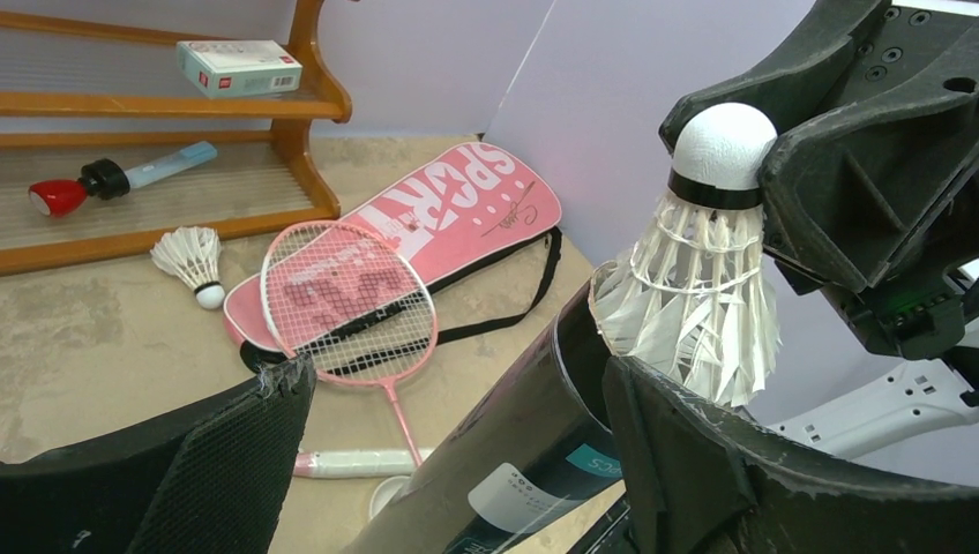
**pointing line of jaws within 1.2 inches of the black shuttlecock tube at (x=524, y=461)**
No

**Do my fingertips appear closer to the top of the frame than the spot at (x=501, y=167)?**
No

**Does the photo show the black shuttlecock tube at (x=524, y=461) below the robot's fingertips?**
Yes

